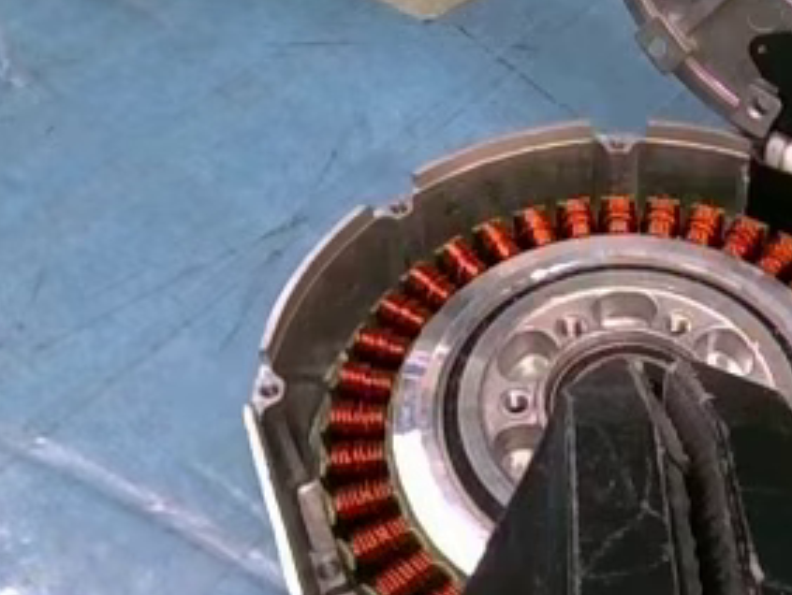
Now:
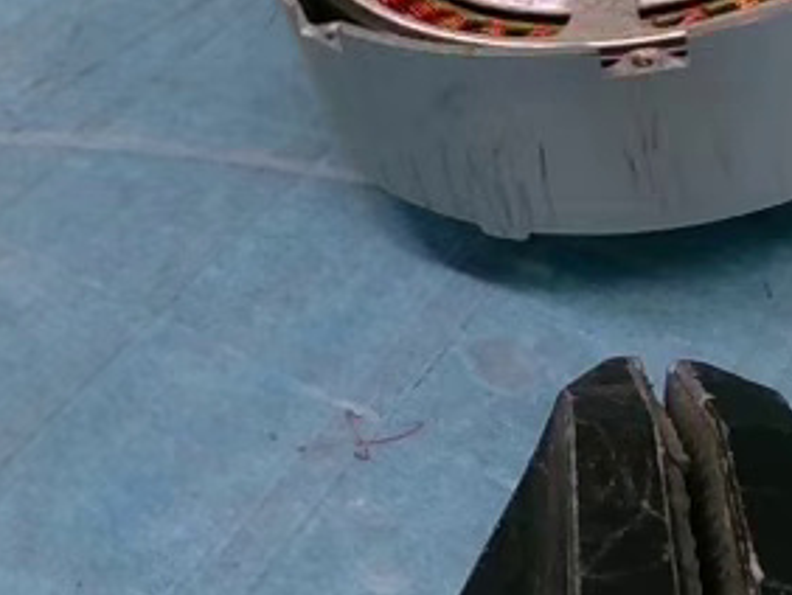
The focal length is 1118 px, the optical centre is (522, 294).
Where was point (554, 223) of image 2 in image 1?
out of view
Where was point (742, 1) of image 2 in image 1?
out of view
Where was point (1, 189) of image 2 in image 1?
out of view
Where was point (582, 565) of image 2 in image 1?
on the gripper
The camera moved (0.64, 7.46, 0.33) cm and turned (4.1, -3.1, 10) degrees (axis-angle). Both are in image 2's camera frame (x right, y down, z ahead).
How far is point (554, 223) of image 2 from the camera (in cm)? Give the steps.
Same point in image 1: out of view, so can't triangulate
Depth ≈ 12.4 cm
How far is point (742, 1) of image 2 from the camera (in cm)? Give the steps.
Same point in image 1: out of view, so can't triangulate
Depth ≈ 12.0 cm
